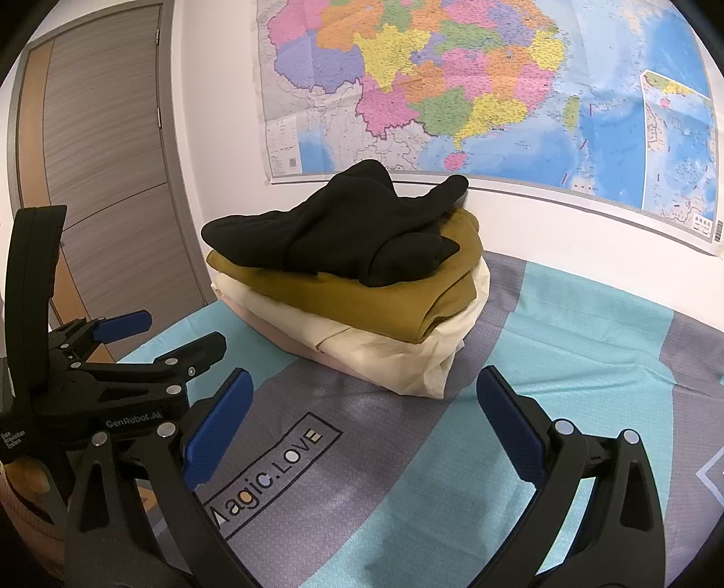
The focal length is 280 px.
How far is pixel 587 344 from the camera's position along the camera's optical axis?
24.7 cm

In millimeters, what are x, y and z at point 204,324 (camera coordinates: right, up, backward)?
(-224, -41, -349)

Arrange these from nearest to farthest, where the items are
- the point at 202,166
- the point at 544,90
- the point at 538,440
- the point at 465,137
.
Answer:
the point at 538,440, the point at 544,90, the point at 465,137, the point at 202,166

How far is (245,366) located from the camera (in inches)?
11.04

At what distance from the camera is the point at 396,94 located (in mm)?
356

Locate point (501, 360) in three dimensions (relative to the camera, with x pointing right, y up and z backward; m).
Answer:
(0.142, -0.067, -0.256)

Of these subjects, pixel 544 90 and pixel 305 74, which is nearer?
pixel 544 90

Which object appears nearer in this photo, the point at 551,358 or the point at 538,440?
the point at 538,440

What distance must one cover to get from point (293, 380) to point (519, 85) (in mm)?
441

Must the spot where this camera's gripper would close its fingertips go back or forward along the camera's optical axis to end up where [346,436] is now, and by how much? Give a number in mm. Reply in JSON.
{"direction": "forward", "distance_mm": 74}

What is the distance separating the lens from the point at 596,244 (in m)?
0.265

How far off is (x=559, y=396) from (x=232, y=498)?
0.290 m

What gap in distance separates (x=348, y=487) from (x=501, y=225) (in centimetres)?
36.8

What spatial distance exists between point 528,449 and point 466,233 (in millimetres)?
279

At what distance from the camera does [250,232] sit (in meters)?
0.235

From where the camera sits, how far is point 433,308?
0.219 metres

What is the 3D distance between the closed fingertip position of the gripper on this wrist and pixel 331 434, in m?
0.112

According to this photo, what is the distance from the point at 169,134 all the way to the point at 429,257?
1.335m

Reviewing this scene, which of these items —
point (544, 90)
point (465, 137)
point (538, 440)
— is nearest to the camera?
point (538, 440)

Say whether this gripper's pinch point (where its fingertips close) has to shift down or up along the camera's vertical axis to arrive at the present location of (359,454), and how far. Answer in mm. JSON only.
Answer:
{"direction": "down", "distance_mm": 85}

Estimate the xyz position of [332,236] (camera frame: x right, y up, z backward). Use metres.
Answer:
(-0.027, 0.052, -0.243)

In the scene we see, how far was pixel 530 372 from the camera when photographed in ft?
0.769

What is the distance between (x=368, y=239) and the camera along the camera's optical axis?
22.9cm

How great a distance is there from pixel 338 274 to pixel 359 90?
36.8cm

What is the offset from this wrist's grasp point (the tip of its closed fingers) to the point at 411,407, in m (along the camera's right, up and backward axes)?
(0.040, -0.059, -0.093)

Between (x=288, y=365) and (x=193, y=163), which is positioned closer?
(x=288, y=365)

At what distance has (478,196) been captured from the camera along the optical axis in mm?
359
